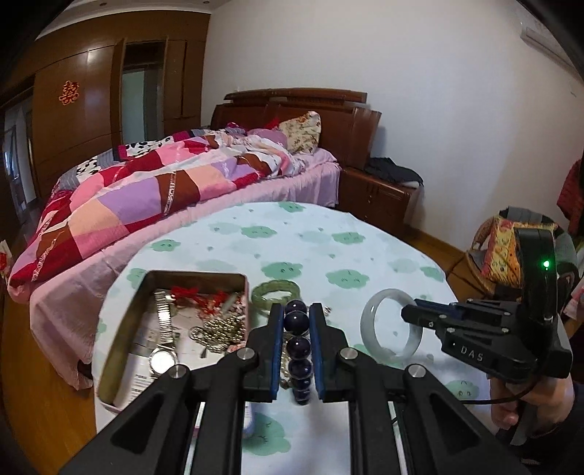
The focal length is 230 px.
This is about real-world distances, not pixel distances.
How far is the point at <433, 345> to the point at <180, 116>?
roughly 3.611 metres
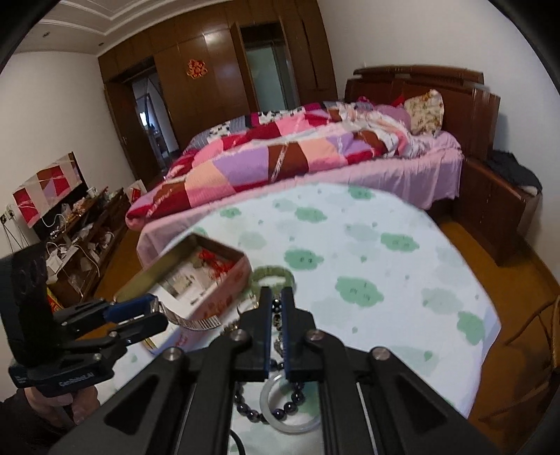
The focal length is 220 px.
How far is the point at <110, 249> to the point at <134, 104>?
roughly 3.072 metres
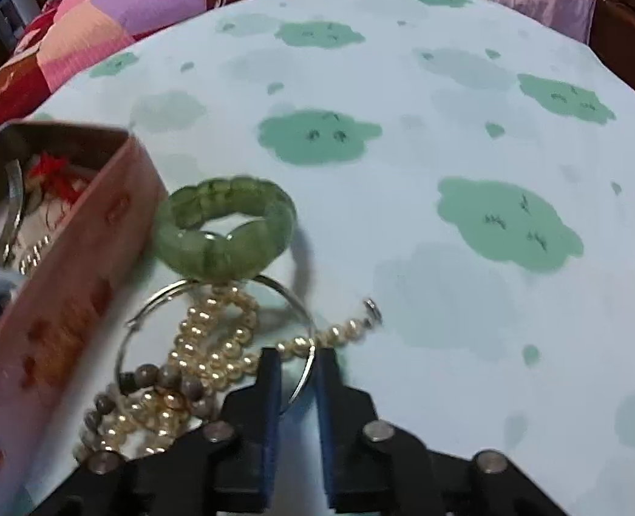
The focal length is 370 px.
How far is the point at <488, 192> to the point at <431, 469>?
roughly 0.130 metres
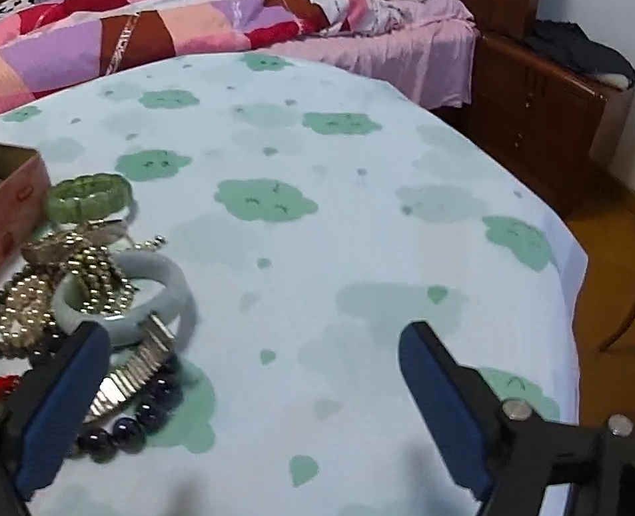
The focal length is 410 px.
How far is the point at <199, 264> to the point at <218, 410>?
roughly 0.094 metres
